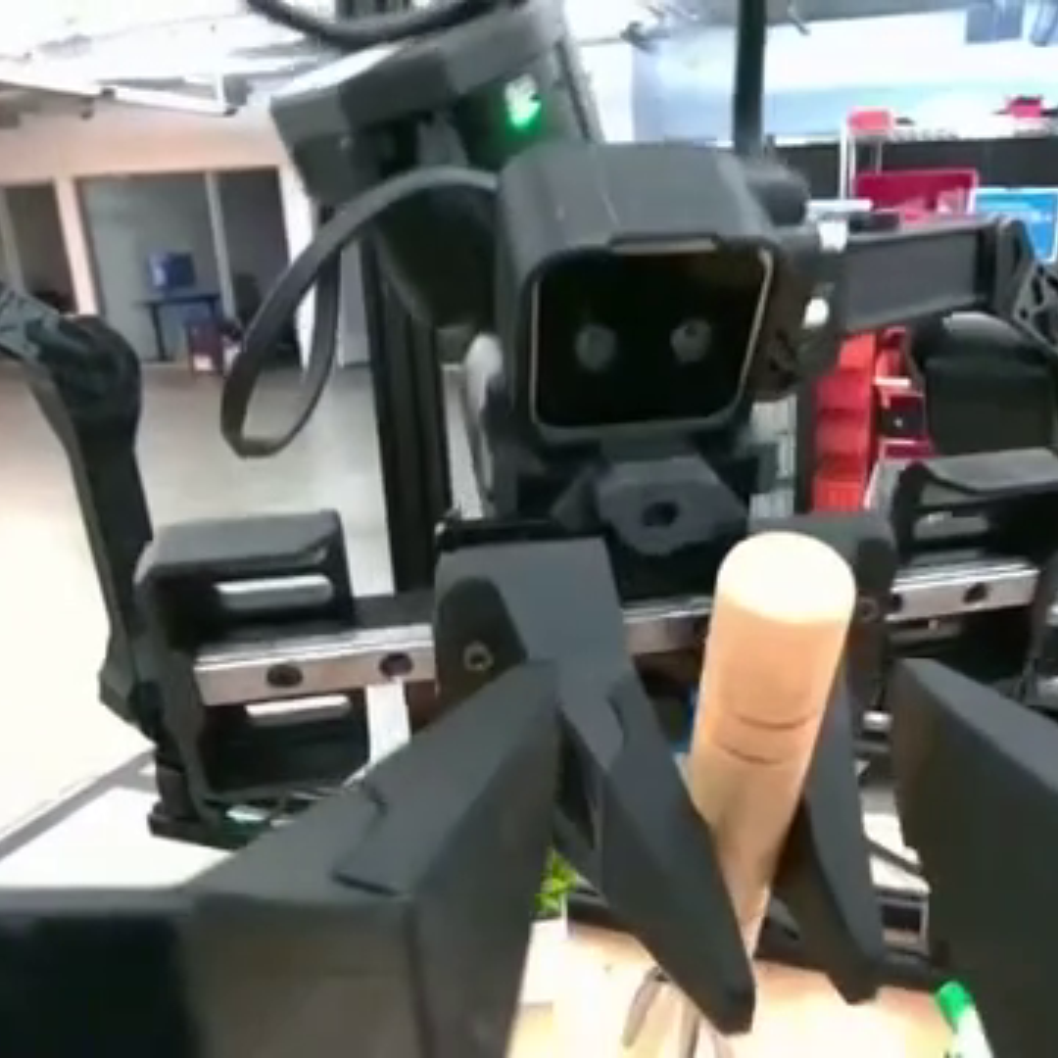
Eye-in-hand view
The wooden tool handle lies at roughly 0.113 m from the camera.
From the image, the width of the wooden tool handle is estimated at 0.015 m.
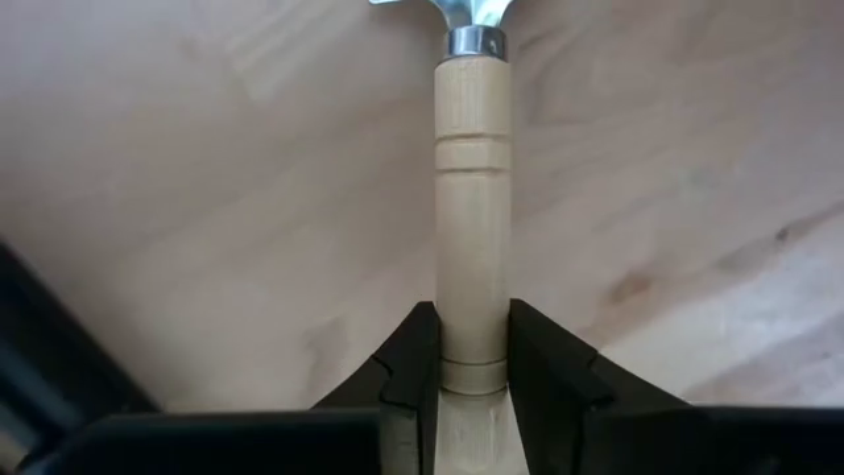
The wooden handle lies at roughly 0.088 m from the camera.
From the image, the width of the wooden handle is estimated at 0.016 m.
